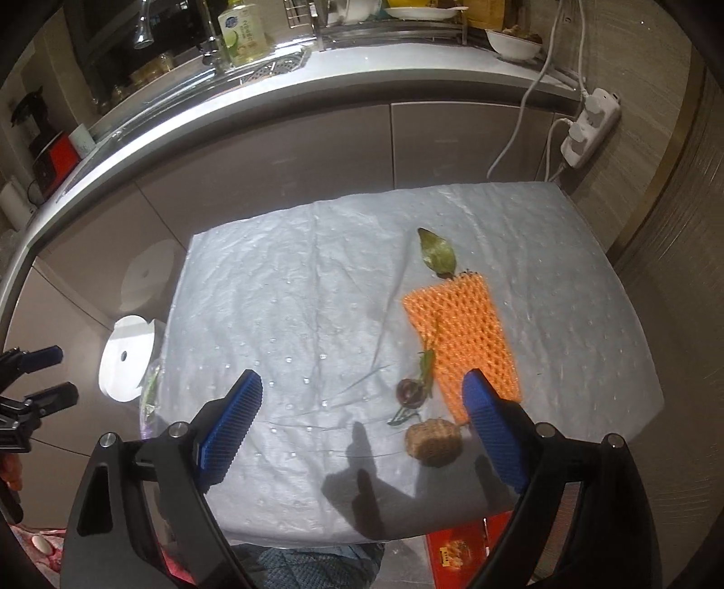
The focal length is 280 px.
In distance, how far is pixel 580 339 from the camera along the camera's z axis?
219 mm

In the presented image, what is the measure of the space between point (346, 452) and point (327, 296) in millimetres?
149

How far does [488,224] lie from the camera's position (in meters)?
0.307

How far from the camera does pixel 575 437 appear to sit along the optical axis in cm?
17.3

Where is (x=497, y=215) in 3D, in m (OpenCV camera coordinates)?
(0.172, -0.105, 0.313)

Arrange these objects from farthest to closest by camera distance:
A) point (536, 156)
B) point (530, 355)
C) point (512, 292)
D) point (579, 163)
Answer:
point (536, 156), point (579, 163), point (512, 292), point (530, 355)

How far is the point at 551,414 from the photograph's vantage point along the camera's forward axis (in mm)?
190

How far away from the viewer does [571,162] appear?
1.096 feet

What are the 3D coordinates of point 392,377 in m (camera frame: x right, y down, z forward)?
(0.026, 0.067, 0.229)

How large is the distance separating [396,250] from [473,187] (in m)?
0.163

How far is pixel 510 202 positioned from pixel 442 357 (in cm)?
24.7

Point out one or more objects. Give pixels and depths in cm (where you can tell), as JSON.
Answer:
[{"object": "orange foam net", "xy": [466, 331]}, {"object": "dry leaf", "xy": [437, 252], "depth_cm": 27.9}, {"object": "brown nut shell", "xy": [433, 442], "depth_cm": 17.5}]

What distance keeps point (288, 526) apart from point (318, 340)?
0.175m

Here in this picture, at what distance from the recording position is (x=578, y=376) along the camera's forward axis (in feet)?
0.660

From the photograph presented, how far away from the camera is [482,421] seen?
0.294 feet

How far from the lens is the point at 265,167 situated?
0.382 meters

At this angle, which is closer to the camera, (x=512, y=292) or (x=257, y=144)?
(x=512, y=292)

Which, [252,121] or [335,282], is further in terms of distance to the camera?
[252,121]
